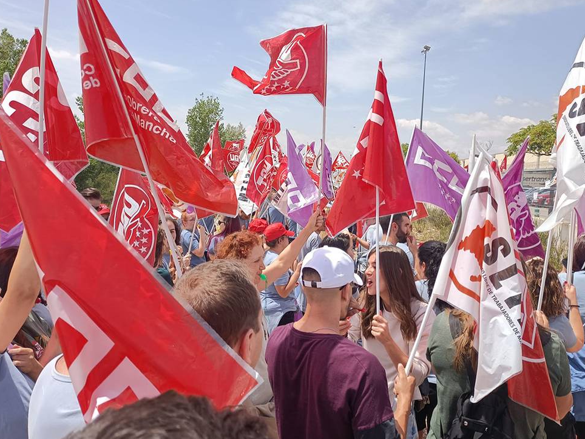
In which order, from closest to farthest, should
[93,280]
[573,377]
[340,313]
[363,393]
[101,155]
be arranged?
[93,280] < [363,393] < [340,313] < [101,155] < [573,377]

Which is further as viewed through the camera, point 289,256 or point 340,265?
point 289,256

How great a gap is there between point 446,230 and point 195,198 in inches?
688

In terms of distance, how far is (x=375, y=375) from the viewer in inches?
80.3

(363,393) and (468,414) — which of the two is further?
(468,414)

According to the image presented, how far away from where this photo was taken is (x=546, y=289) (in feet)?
10.6

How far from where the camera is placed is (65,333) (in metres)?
1.53

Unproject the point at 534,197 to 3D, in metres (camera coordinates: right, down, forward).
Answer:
(12.27, -1.14, 23.67)

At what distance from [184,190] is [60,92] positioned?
4.41 ft

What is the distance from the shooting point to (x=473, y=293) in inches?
101

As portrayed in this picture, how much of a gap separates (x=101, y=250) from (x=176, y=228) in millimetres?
5964

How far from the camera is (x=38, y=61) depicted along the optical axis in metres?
3.82

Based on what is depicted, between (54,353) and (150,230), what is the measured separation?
2.32 m

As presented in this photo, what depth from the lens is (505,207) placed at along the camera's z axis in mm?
2669

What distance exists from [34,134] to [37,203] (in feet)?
8.11

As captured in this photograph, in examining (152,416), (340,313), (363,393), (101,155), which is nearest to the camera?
(152,416)

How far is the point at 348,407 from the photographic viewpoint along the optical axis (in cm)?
206

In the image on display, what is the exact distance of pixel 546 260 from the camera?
2969mm

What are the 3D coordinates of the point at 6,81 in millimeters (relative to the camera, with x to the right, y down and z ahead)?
(-2739, -1321, 4400)

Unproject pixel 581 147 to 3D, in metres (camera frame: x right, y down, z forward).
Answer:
(2.24, -0.56, 3.61)

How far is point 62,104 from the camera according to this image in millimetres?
3577

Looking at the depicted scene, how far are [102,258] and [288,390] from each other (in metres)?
1.19

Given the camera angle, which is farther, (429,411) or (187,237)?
(187,237)
